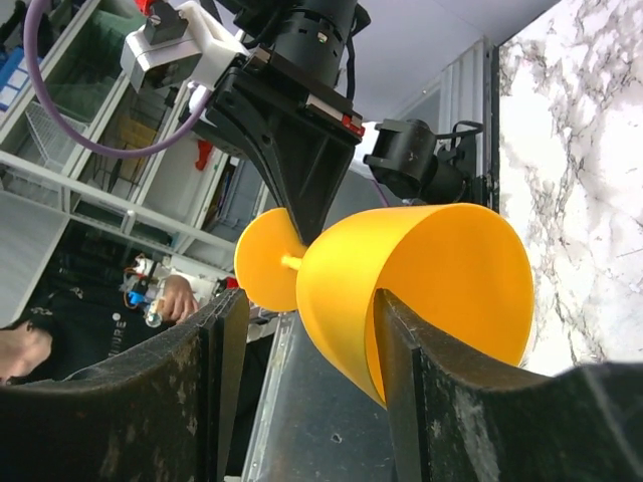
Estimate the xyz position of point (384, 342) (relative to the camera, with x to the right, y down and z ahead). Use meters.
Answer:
(0.017, 0.029, 0.114)

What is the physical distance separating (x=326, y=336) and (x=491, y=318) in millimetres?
69

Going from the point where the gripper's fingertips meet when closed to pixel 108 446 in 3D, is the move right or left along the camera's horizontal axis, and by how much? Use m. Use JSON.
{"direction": "left", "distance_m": 0.025}

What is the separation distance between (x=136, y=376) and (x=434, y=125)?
2.317ft

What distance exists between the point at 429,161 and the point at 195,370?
0.466m

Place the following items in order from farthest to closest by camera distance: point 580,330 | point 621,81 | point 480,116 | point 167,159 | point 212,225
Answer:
point 167,159 → point 212,225 → point 480,116 → point 621,81 → point 580,330

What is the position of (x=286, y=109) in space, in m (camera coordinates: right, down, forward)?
(-0.025, -0.089, 0.260)

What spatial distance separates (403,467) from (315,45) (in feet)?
0.872

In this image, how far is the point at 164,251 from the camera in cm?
236.2

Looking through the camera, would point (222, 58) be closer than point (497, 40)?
Yes

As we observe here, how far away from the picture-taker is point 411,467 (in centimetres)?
8.1

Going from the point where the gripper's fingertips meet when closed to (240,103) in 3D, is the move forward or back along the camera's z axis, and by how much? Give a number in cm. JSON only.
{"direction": "forward", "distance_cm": 10.3}

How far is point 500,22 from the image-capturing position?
62.9 cm

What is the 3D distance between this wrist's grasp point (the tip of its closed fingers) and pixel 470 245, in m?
0.067

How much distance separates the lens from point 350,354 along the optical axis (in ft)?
0.471

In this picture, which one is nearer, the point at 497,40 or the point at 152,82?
the point at 152,82

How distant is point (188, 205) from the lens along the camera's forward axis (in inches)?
92.15

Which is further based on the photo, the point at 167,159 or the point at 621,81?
the point at 167,159

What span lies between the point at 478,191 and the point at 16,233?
8.224 feet

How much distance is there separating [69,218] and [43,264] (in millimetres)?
292

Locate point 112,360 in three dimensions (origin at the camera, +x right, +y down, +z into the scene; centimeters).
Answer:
(-4.4, 2.4, 8.1)

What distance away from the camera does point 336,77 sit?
28.9 cm

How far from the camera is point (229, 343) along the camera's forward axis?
0.113 m

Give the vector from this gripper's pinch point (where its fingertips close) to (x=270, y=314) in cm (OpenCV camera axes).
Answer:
(-12.8, 15.7, 83.1)

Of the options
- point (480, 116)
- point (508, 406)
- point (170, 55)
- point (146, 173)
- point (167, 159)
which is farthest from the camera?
point (167, 159)

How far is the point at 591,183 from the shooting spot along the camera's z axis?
39.9 centimetres

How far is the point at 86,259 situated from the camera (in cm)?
242.6
